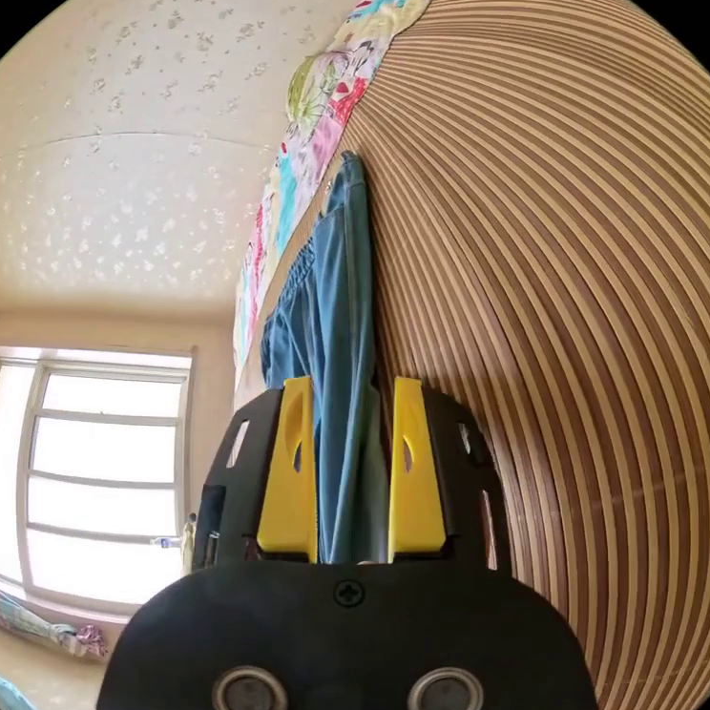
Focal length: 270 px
Which has more distance from the camera: the point at (171, 303) or the point at (250, 223)? Answer in a sentence.
The point at (171, 303) is the more distant one.
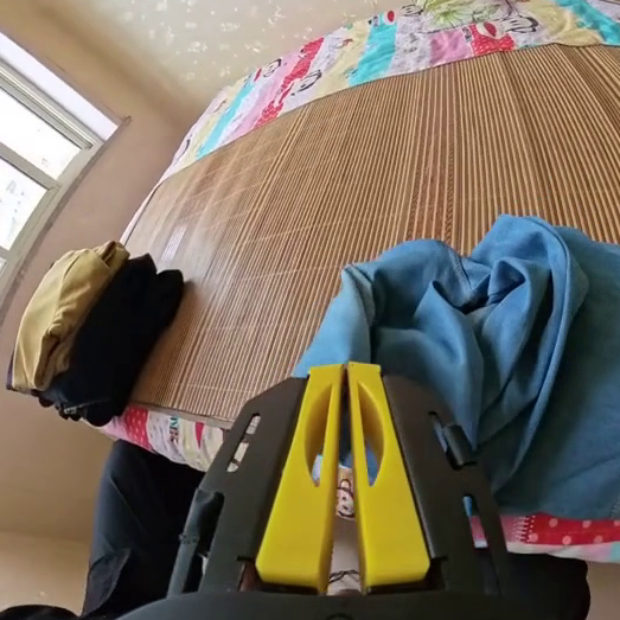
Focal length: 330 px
Which has more distance from the camera: the point at (516, 408) or the point at (100, 128)? Answer in a sentence.
The point at (100, 128) is the more distant one.
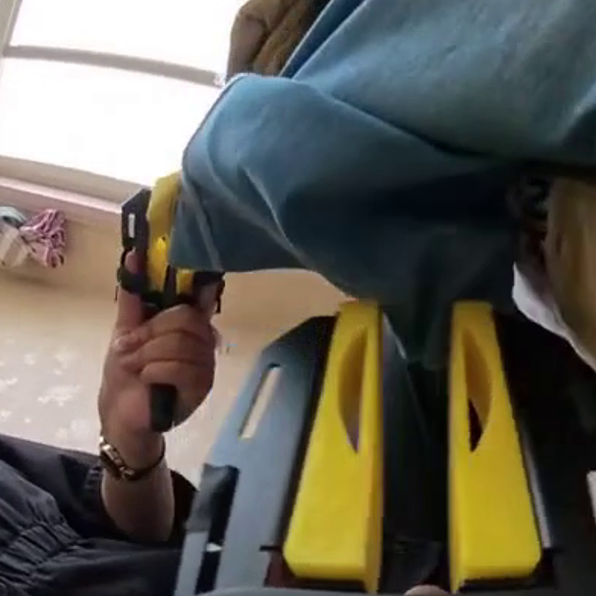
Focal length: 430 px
Which has more distance from the camera: the point at (166, 326) or the point at (99, 38)? Answer in a sentence.
The point at (99, 38) is the more distant one.
